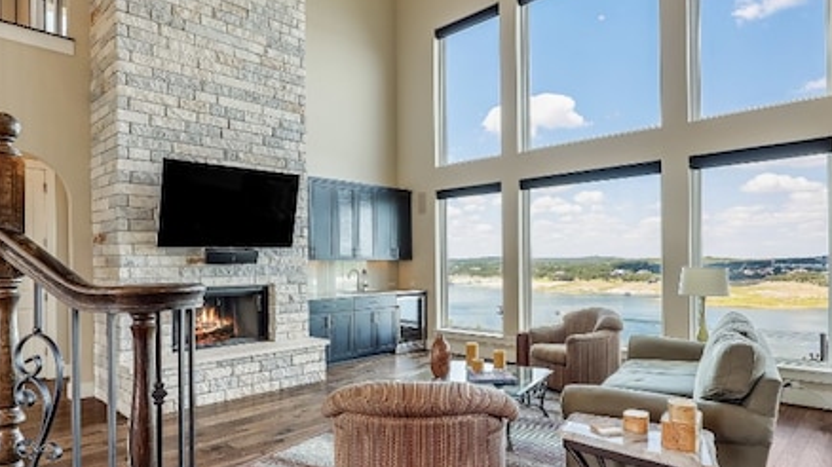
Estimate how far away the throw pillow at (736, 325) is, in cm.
384.4
